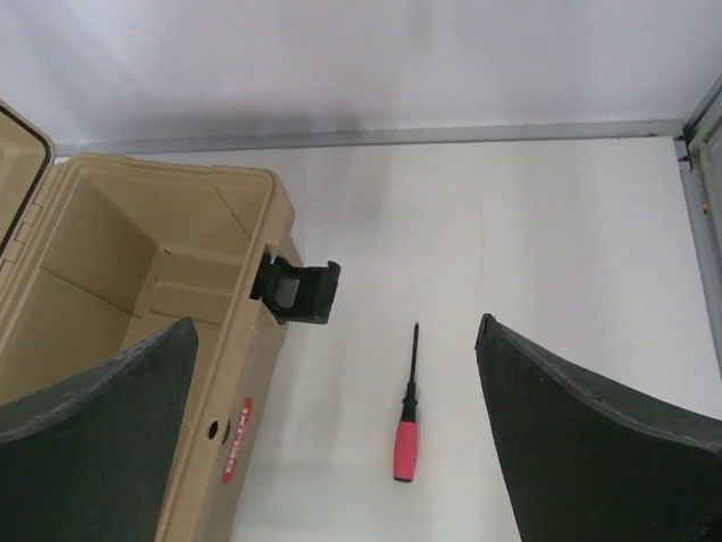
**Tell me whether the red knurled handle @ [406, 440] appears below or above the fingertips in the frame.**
below

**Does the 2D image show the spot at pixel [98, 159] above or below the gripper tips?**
above

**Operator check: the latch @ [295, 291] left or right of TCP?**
left

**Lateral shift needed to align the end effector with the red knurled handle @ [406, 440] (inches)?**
right 2.6

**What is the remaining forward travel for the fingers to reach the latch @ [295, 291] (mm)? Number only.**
181

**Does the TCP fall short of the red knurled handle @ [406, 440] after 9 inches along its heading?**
no

